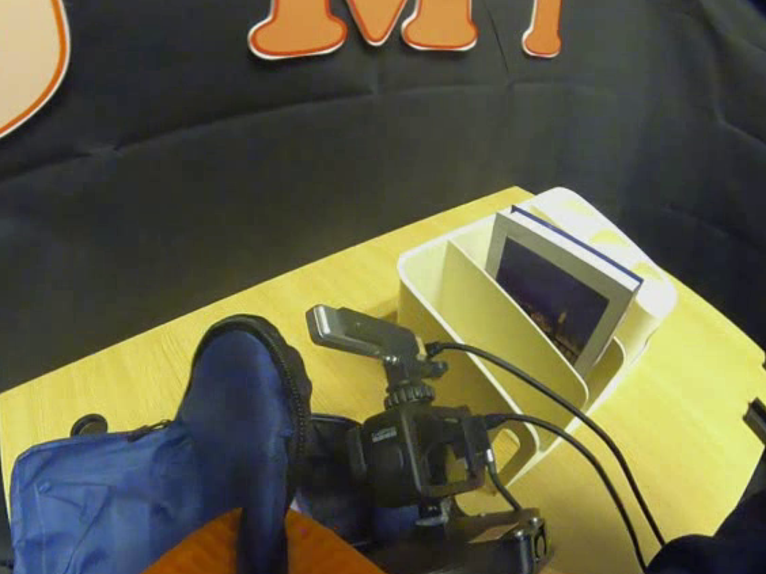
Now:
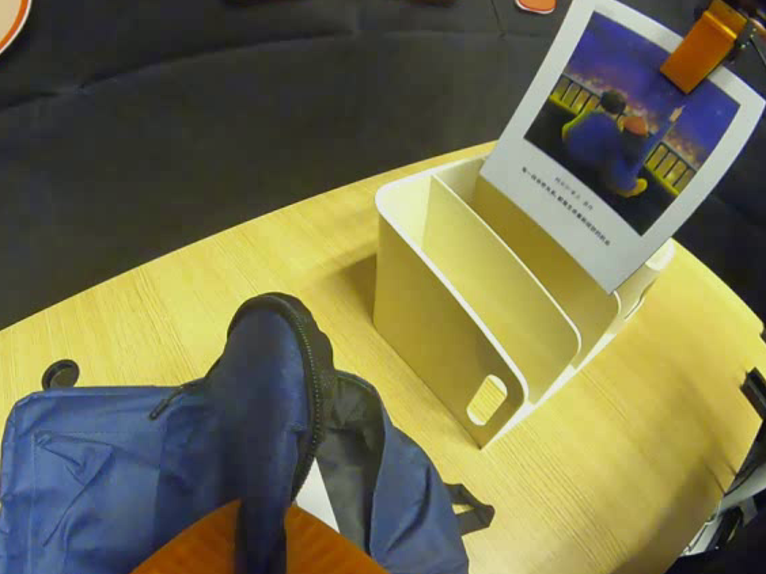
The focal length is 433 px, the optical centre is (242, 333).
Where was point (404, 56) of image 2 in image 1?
[418, 115]
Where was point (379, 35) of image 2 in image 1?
[397, 93]
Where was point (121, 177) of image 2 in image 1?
[151, 237]
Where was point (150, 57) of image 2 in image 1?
[181, 121]
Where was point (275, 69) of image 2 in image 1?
[298, 133]
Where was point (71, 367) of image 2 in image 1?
[99, 421]
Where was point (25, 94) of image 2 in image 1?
[60, 154]
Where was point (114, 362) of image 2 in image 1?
[142, 417]
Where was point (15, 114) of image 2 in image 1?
[51, 173]
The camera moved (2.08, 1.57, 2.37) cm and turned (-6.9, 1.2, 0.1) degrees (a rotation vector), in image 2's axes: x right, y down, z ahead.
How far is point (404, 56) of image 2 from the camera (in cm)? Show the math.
Match in image 1: (418, 115)
Lens distortion: too large to triangulate
Estimated depth ≈ 45.9 cm
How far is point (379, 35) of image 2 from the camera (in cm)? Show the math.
Match in image 1: (397, 93)
Lens distortion: too large to triangulate
Estimated depth ≈ 41.4 cm
